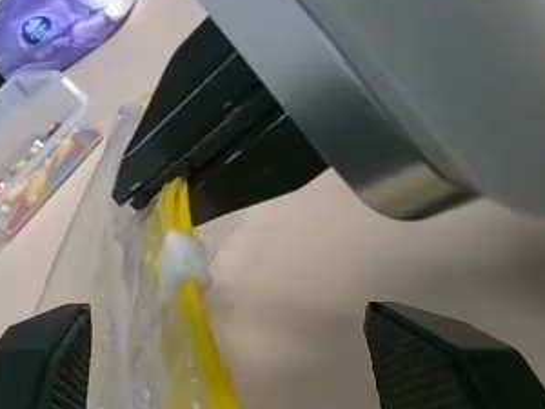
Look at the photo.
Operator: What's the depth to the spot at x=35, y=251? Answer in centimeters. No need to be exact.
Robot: approx. 37 centimeters
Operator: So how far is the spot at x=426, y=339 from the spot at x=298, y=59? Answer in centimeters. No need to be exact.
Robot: approx. 4 centimeters
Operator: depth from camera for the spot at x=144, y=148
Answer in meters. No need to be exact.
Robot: approx. 0.13 meters
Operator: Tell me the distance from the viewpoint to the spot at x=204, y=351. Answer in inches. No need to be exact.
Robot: approx. 5 inches
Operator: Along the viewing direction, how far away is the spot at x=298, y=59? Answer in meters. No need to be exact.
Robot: approx. 0.07 meters
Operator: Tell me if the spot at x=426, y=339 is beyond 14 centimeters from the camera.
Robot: no
